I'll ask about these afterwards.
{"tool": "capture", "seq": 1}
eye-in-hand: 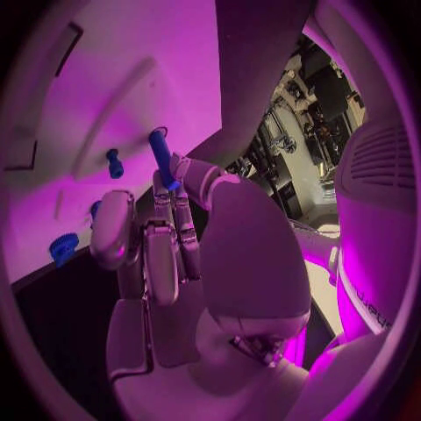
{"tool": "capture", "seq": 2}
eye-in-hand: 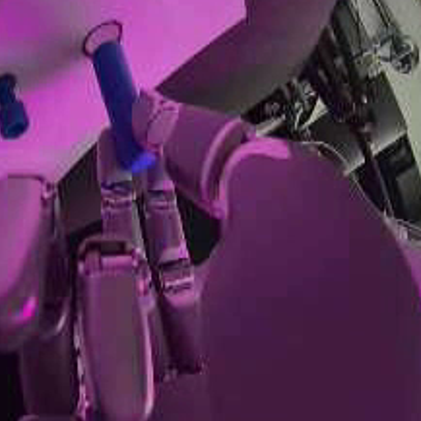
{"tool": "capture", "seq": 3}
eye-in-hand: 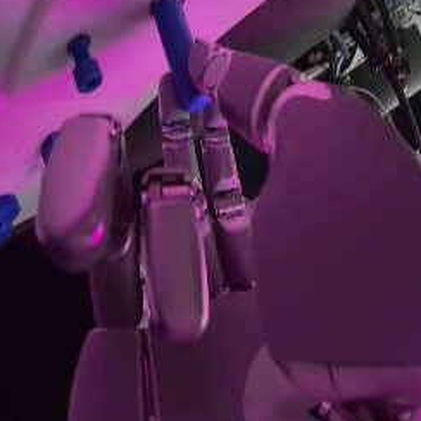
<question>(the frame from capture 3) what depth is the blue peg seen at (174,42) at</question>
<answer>Depth: 0.101 meters.</answer>
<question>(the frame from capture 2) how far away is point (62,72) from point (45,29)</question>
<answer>Just about 0.031 meters.</answer>
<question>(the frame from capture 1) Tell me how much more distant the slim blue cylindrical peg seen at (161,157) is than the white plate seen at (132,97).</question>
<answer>Close to 0.046 meters.</answer>
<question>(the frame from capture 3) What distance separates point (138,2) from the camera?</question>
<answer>Its depth is about 0.094 meters.</answer>
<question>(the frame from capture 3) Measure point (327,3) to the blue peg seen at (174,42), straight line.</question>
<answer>0.304 meters or so.</answer>
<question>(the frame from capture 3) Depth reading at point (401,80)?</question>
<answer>That's 0.399 meters.</answer>
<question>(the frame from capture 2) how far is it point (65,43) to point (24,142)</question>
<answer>Around 0.072 meters.</answer>
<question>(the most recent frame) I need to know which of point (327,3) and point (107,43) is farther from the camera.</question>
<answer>I'd go with point (327,3).</answer>
